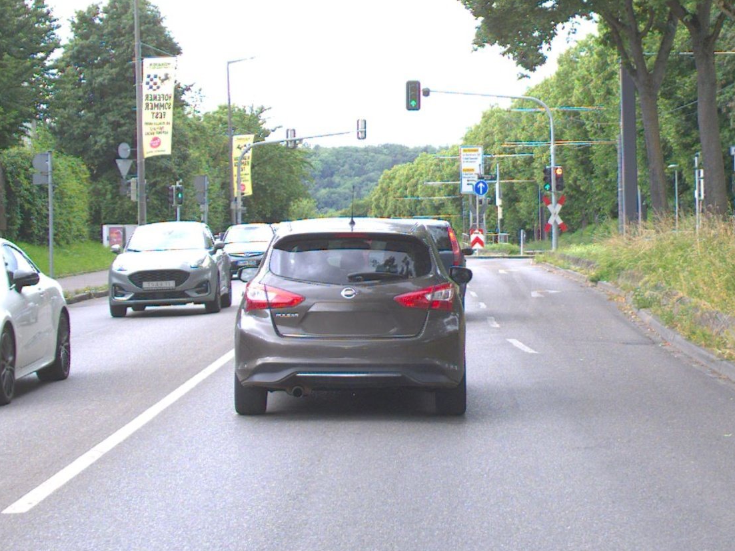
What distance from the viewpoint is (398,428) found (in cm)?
1654

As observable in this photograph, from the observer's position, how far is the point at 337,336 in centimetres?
1652

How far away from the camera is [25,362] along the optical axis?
19.5m

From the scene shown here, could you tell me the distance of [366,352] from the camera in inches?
647

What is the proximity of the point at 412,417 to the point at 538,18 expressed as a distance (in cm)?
2976

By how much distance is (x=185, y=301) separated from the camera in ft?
124

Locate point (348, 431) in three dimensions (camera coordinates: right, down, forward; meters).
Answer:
(-0.14, 1.11, 16.41)

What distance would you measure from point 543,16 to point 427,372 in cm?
3077

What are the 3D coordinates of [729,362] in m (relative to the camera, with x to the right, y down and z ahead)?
(3.67, 0.88, 23.07)

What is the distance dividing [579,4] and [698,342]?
25.7 meters

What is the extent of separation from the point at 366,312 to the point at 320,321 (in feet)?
1.10

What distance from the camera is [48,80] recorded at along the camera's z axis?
74812 millimetres

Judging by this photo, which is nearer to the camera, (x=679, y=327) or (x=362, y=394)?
(x=362, y=394)

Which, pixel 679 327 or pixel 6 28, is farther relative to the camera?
pixel 6 28

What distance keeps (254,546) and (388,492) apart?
2250 millimetres

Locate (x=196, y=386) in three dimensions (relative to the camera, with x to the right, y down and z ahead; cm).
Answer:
(-155, 100, 2080)

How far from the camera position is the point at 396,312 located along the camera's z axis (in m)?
16.5

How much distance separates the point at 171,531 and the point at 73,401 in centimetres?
839

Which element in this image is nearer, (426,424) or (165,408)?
(426,424)

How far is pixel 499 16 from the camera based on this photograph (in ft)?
151

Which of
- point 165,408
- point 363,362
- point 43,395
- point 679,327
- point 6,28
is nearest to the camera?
point 363,362

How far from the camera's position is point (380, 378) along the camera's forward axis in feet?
54.1

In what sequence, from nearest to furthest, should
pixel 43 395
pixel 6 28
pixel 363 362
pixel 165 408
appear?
pixel 363 362 < pixel 165 408 < pixel 43 395 < pixel 6 28
